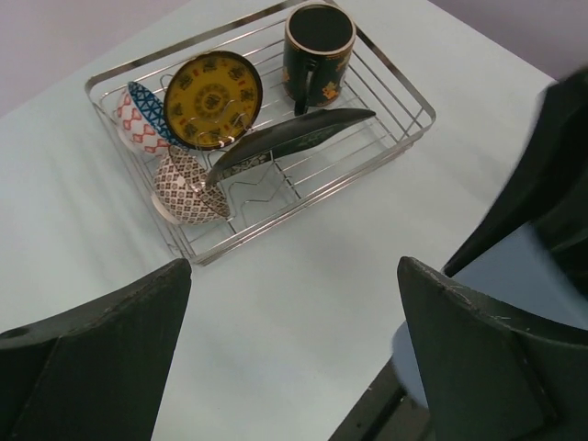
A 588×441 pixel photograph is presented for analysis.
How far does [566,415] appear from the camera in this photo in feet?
0.201

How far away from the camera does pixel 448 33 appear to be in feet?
2.355

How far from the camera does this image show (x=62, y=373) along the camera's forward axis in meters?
0.069

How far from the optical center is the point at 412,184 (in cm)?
57.8

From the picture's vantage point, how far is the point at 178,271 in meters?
0.136

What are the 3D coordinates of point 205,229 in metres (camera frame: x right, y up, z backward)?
(-0.134, -0.009, -0.525)

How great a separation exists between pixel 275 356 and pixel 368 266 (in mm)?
181

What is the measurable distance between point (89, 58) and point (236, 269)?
46.6 cm

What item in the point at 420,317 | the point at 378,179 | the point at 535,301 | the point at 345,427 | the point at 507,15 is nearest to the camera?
the point at 420,317

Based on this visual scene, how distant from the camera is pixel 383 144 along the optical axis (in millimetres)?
603

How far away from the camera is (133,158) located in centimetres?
55.8

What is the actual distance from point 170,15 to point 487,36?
0.657 m

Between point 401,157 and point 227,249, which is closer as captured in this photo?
point 227,249

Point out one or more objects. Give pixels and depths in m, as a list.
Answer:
- small pinkish patterned bowl [187, 184]: 0.412 m
- yellow round patterned plate [212, 98]: 0.514 m
- dark square plate [290, 138]: 0.365 m

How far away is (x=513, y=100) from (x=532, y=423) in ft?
2.428

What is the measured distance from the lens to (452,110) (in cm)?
64.2

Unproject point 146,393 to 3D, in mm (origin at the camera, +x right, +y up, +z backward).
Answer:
(-45, -51, -107)
